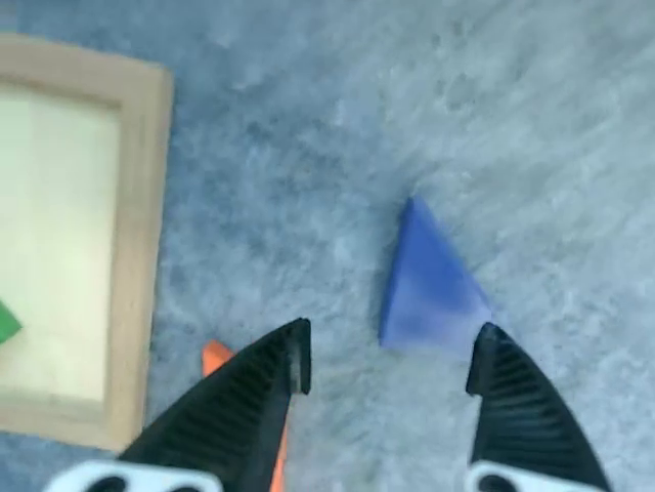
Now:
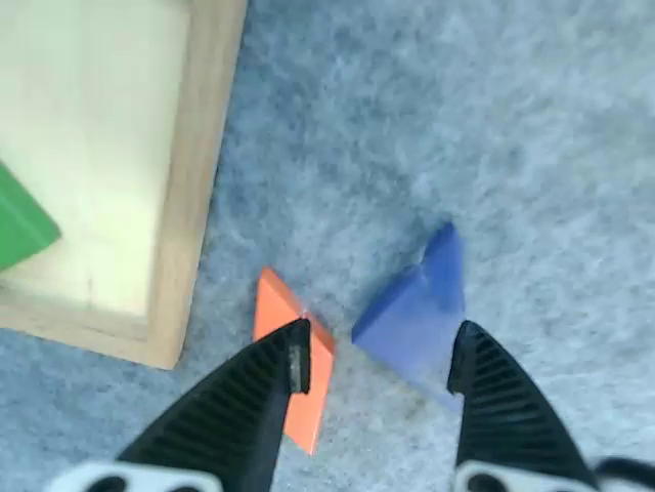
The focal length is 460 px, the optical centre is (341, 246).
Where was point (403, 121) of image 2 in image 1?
[316, 196]
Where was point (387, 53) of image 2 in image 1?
[293, 142]
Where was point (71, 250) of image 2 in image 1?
[31, 343]
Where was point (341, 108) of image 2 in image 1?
[261, 190]
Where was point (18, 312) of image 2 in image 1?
out of view
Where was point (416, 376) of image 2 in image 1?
[370, 433]
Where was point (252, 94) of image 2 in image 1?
[183, 187]
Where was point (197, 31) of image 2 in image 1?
[128, 141]
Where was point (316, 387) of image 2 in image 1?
hidden
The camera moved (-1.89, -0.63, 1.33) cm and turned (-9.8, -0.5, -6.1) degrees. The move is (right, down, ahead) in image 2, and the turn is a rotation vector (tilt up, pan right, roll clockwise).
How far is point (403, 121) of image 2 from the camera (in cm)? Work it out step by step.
In image 1: (316, 196)
Lens distortion: small
Corrected for the turn = (316, 196) rotated by (9.8, 0.5, 6.1) degrees = (329, 112)
Parallax in x = 329 - 403 = -74 px
Pixels from centre = 329 - 341 = -12 px
Depth = (focal length * move right - pixels from centre * move ahead) / parallax = (460 * (-1.89) - (-12) * 1.33) / (-74) = (-869.4 - (-15.96)) / (-74) = -853.44 / (-74) = 11.5 cm
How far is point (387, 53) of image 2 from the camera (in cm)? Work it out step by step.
In image 1: (293, 142)
Lens distortion: small
Corrected for the turn = (293, 142) rotated by (9.8, 0.5, 6.1) degrees = (311, 51)
Parallax in x = 311 - 387 = -76 px
Pixels from centre = 311 - 341 = -30 px
Depth = (focal length * move right - pixels from centre * move ahead) / parallax = (460 * (-1.89) - (-30) * 1.33) / (-76) = (-869.4 - (-39.9)) / (-76) = -829.5 / (-76) = 10.9 cm
